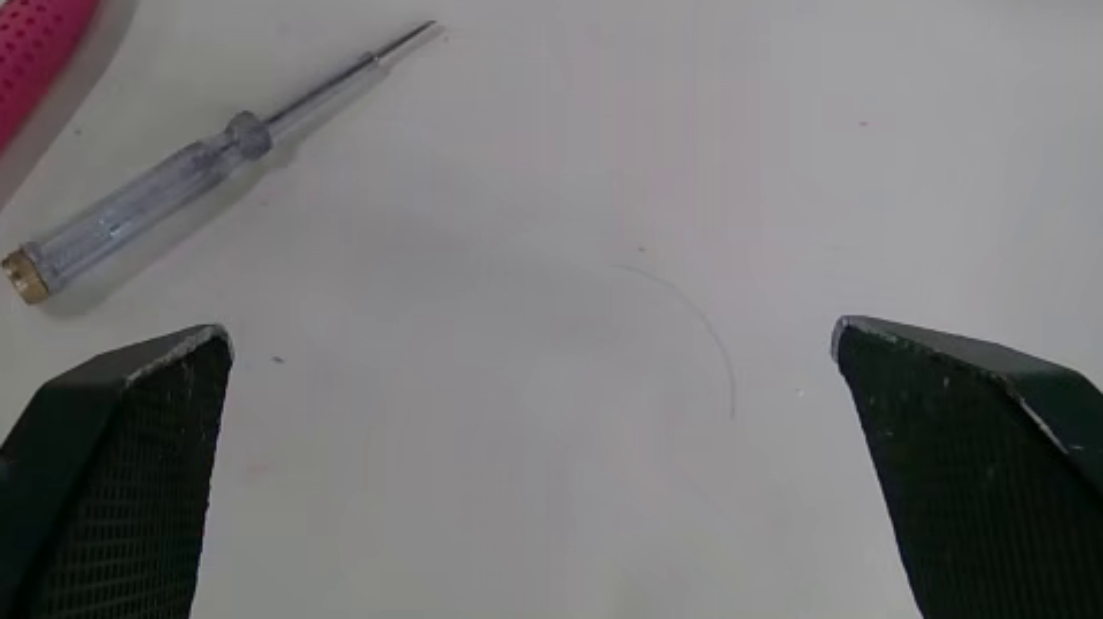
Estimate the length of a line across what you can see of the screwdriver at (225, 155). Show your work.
True size ≈ 13.1 cm
Edges: (15, 283), (440, 26)
Apparent size = √((440 − 15)² + (283 − 26)²) = 497 px
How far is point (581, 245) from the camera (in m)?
0.225
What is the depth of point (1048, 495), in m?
0.066
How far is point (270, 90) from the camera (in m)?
0.241
